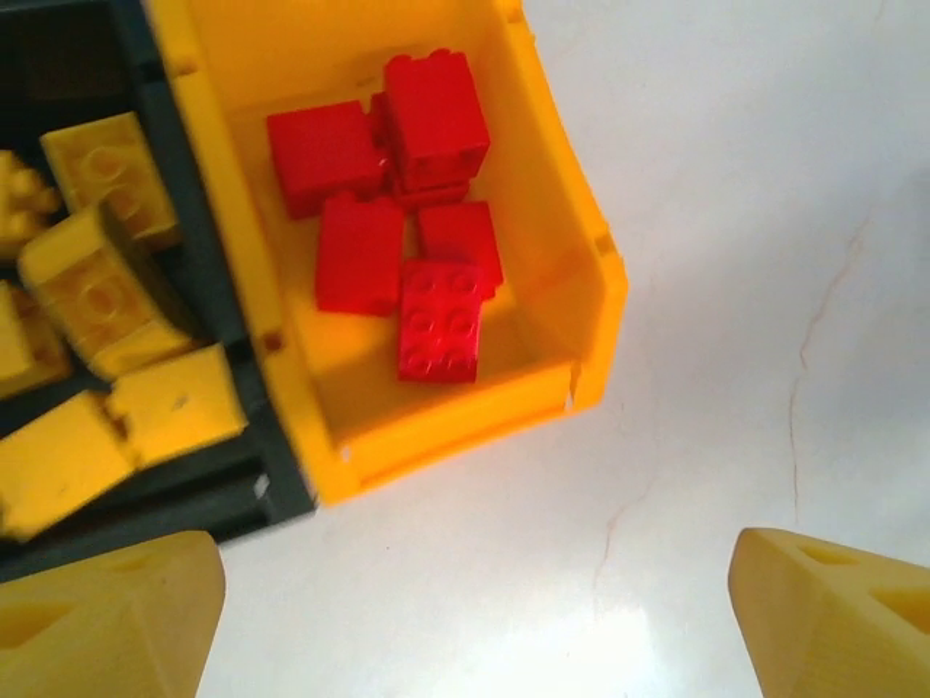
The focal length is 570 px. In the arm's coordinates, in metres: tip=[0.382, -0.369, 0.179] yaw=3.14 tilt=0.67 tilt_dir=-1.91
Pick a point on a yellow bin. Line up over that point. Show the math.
Yellow bin: pixel (589, 262)
Where the gripper would land: (382, 496)
Error right in the image ~ 0.063 m
Error up in the image ~ 0.083 m
Image right, in the arm's axes = (cos(yaw), sin(yaw)) = (cos(3.14), sin(3.14)) = (-1.000, 0.002)
Image up, in the arm's axes = (-sin(yaw), cos(yaw)) = (-0.002, -1.000)
Move = error right * image right + error up * image up = 0.063 * (-1.000, 0.002) + 0.083 * (-0.002, -1.000) = (-0.063, -0.083) m
Target = tip + move = (0.382, -0.369) + (-0.063, -0.083) = (0.319, -0.452) m
Distance to move = sqrt((-0.063)**2 + (-0.083)**2) = 0.104 m
Lined up before the move (within 0.02 m)? 0.104 >= 0.02, so no
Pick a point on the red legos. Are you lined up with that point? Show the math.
Red legos: pixel (361, 256)
Where the gripper would land: (382, 496)
Error right in the image ~ -0.013 m
Error up in the image ~ 0.094 m
Image right, in the arm's axes = (cos(yaw), sin(yaw)) = (cos(3.14), sin(3.14)) = (-1.000, 0.002)
Image up, in the arm's axes = (-sin(yaw), cos(yaw)) = (-0.002, -1.000)
Move = error right * image right + error up * image up = -0.013 * (-1.000, 0.002) + 0.094 * (-0.002, -1.000) = (0.013, -0.094) m
Target = tip + move = (0.382, -0.369) + (0.013, -0.094) = (0.395, -0.463) m
Distance to move = sqrt(0.013**2 + (-0.094)**2) = 0.095 m
Lined up (within 0.02 m)? 0.095 >= 0.02, so no
